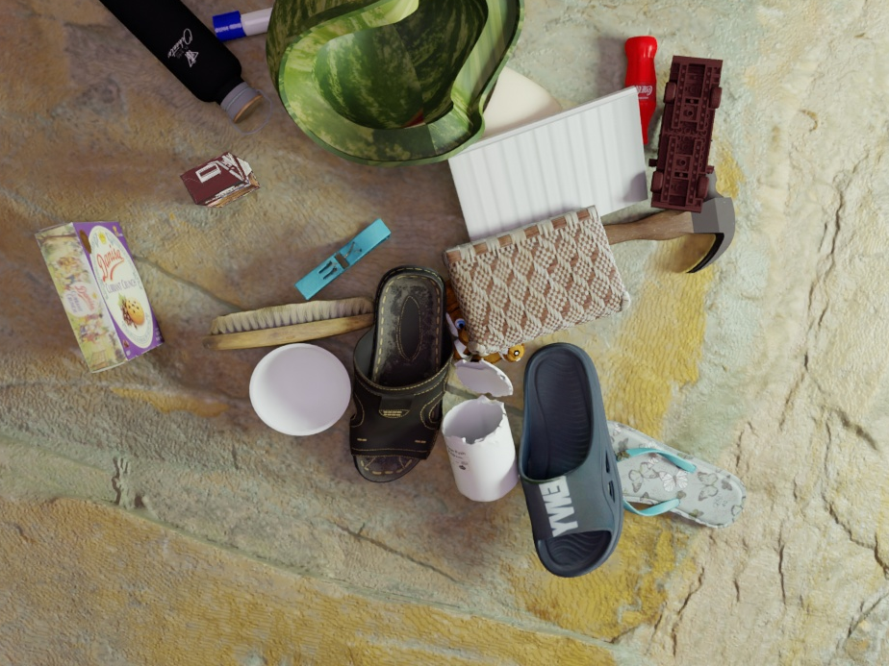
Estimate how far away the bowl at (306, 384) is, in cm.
99.7
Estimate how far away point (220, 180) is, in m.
0.902
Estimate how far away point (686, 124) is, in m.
0.966
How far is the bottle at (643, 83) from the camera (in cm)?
100.9
